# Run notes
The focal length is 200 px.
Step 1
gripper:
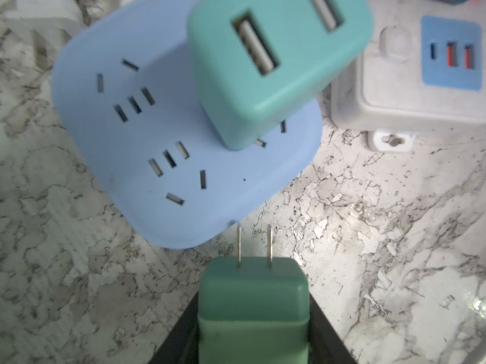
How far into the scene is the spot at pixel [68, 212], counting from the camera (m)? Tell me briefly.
0.105 m.
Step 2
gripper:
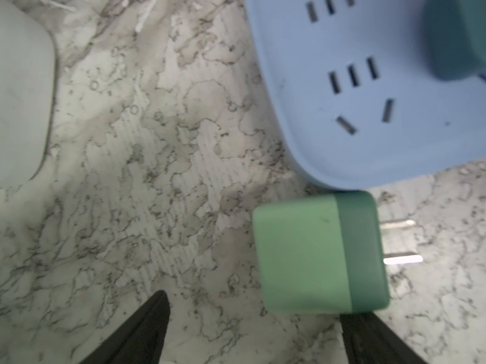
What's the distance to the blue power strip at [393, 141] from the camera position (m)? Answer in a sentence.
The camera is 0.080 m from the blue power strip at [393, 141].
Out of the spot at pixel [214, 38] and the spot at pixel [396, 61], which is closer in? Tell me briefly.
The spot at pixel [396, 61] sits closer.
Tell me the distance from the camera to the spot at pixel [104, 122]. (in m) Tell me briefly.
It's about 0.115 m away.
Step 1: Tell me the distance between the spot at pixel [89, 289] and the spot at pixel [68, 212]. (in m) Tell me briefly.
roughly 0.038 m
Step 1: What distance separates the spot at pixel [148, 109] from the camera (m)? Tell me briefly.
The depth is 0.083 m.
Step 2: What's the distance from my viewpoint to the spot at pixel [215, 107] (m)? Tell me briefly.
About 0.103 m from the camera.
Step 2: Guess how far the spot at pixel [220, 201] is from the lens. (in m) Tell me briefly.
That's 0.103 m.
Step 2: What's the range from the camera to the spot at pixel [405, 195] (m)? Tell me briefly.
0.088 m or so.
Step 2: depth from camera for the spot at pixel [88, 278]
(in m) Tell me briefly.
Somewhere near 0.117 m.
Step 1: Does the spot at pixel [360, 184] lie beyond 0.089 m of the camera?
yes
